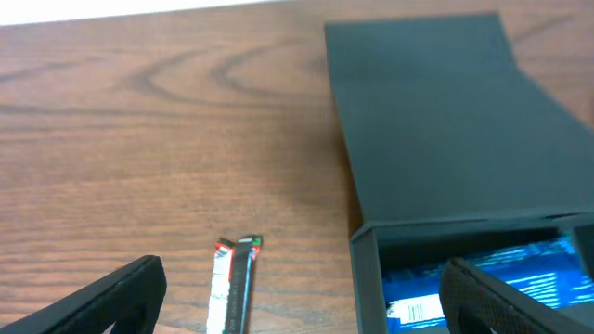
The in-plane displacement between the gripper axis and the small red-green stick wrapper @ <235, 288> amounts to 5.0 cm to the left and 11.8 cm down.
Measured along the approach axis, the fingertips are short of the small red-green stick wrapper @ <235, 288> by 10.0 cm.
